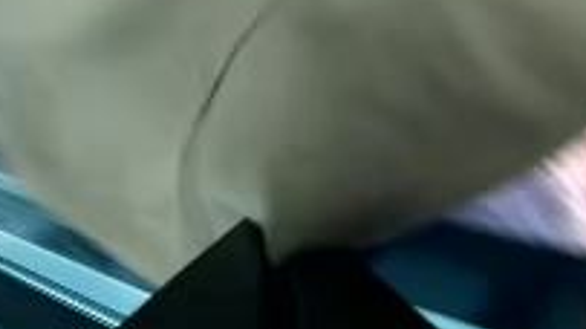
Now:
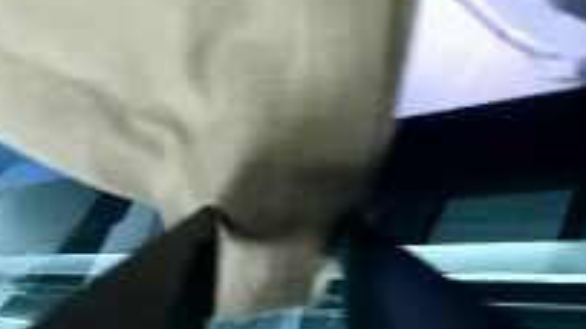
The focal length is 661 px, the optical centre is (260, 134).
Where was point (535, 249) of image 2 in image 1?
out of view
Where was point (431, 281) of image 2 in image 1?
on the gripper
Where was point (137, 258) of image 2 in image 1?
on the gripper
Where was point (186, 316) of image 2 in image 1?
on the gripper
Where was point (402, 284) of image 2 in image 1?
on the gripper
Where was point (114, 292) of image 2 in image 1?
on the gripper
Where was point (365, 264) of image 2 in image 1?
on the gripper
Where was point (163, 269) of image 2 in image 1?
on the gripper
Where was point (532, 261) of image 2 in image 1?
out of view
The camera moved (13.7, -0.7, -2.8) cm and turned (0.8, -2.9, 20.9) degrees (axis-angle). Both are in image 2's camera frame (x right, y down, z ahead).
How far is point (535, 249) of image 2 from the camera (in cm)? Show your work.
Same point in image 1: out of view, so can't triangulate
Depth: about 15.2 cm
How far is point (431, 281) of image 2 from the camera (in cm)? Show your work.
Same point in image 1: it moves with the camera, so can't triangulate
Depth: about 12.0 cm
